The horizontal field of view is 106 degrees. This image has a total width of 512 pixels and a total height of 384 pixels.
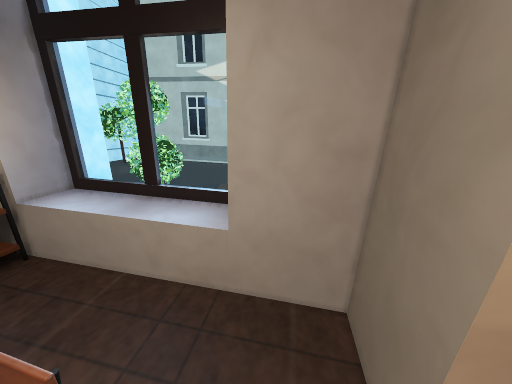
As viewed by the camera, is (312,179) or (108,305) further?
(108,305)

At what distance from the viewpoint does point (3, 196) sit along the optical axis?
186.2 cm

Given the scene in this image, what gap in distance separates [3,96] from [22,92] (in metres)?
0.160

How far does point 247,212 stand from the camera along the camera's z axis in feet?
4.910

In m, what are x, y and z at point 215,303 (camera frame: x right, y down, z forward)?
(-0.340, 0.936, 1.637)

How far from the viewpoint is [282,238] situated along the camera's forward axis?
150.4cm

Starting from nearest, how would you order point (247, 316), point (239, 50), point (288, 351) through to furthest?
point (239, 50) → point (288, 351) → point (247, 316)

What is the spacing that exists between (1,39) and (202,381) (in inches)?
127.62

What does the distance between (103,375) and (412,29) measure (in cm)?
254.5

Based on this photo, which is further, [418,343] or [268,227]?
[268,227]

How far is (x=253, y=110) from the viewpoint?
1.273m

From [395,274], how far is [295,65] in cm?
125.1

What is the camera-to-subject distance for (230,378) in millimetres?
1147

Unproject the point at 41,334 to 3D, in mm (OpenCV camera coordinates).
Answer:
(-1487, 988, 1352)

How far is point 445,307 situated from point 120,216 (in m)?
2.156

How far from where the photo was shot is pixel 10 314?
58.48 inches

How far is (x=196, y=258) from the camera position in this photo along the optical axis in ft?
5.650

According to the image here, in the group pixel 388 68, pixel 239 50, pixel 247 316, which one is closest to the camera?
pixel 388 68

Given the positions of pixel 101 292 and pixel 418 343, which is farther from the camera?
pixel 101 292

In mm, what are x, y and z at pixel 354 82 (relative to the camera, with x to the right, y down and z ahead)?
(568, -631, 1125)

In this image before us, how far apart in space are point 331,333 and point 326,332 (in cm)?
3.5

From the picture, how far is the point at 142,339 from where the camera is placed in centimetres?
134.2

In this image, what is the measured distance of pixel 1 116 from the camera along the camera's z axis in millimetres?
1805
